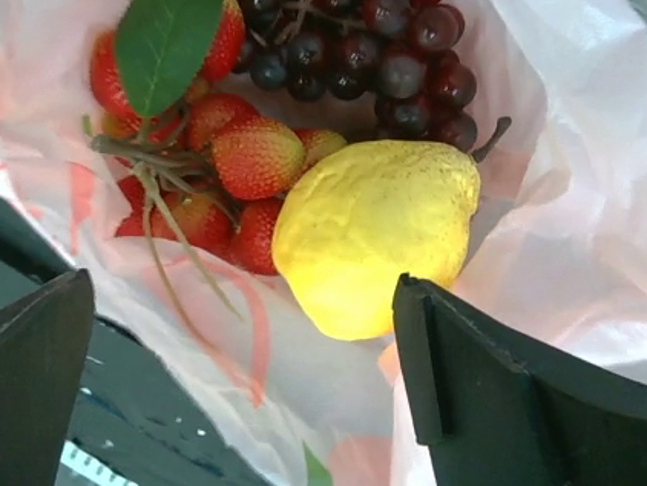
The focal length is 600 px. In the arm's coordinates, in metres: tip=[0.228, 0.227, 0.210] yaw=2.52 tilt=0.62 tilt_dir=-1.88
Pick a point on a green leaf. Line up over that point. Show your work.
Green leaf: pixel (166, 31)
Where the gripper would land: (297, 194)
Offset right in the image ≈ -0.058 m
Offset up in the image ≈ 0.062 m
Image right, in the arm's axes = (cos(yaw), sin(yaw)) = (cos(2.52), sin(2.52)) = (-0.813, 0.582)
Image up, in the arm's axes = (-sin(yaw), cos(yaw)) = (-0.582, -0.813)
Move = offset right × image right + offset up × image up = -0.058 × (-0.813, 0.582) + 0.062 × (-0.582, -0.813) = (0.011, -0.084) m
Goal = tip + move = (0.228, 0.227) + (0.011, -0.084) = (0.239, 0.143) m
Distance to move = √(0.011² + (-0.084)²) = 0.085 m
Already lined up (within 0.02 m)? 0.085 ≥ 0.02, so no
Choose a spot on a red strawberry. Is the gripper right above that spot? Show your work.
Red strawberry: pixel (258, 154)
Where the gripper would land: (297, 194)
Offset right in the image ≈ -0.019 m
Offset up in the image ≈ 0.013 m
Image right, in the arm's axes = (cos(yaw), sin(yaw)) = (cos(2.52), sin(2.52)) = (-0.813, 0.582)
Image up, in the arm's axes = (-sin(yaw), cos(yaw)) = (-0.582, -0.813)
Move = offset right × image right + offset up × image up = -0.019 × (-0.813, 0.582) + 0.013 × (-0.582, -0.813) = (0.008, -0.022) m
Goal = tip + move = (0.228, 0.227) + (0.008, -0.022) = (0.236, 0.205) m
Distance to move = √(0.008² + (-0.022)²) = 0.023 m
Lined up (within 0.02 m)? 0.023 ≥ 0.02, so no
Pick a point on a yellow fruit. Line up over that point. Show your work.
Yellow fruit: pixel (384, 209)
Where the gripper would land: (297, 194)
Offset right in the image ≈ 0.033 m
Offset up in the image ≈ 0.002 m
Image right, in the arm's axes = (cos(yaw), sin(yaw)) = (cos(2.52), sin(2.52)) = (-0.813, 0.582)
Image up, in the arm's axes = (-sin(yaw), cos(yaw)) = (-0.582, -0.813)
Move = offset right × image right + offset up × image up = 0.033 × (-0.813, 0.582) + 0.002 × (-0.582, -0.813) = (-0.028, 0.018) m
Goal = tip + move = (0.228, 0.227) + (-0.028, 0.018) = (0.200, 0.245) m
Distance to move = √((-0.028)² + 0.018²) = 0.033 m
Already lined up (within 0.02 m)? 0.033 ≥ 0.02, so no
